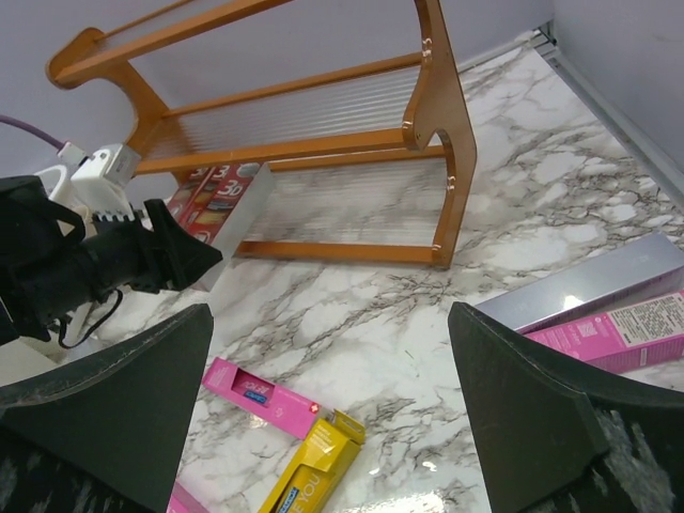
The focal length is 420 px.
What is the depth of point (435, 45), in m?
0.402
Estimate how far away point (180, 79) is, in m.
0.677
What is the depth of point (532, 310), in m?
0.359
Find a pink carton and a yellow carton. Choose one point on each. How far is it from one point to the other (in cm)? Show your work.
Pink carton: pixel (291, 412), depth ~ 41.4 cm
Yellow carton: pixel (333, 442), depth ~ 37.5 cm
Difference in the image plane ~ 4.5 cm
Depth difference = 41.4 - 37.5 = 3.9 cm
Total distance = sqrt(difference in the image plane**2 + depth difference**2) = sqrt(4.5**2 + 3.9**2) = 6.0 cm
